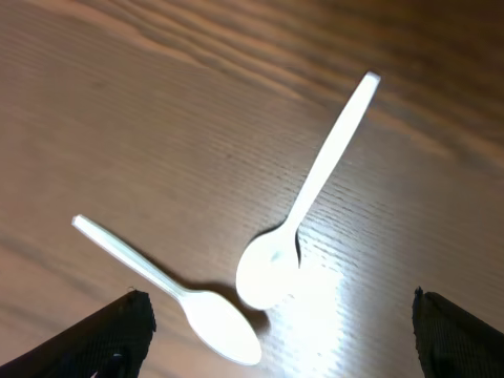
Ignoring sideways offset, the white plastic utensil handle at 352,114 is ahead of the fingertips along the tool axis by 0.119 metres.
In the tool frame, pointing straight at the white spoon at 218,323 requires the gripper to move down.
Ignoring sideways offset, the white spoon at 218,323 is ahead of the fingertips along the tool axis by 0.104 metres.
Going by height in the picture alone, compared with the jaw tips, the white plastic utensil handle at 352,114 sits higher.
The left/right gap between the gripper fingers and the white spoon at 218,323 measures 0.042 metres to the left.
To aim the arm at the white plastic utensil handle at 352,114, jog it 0.042 metres to the right and 0.026 metres up.
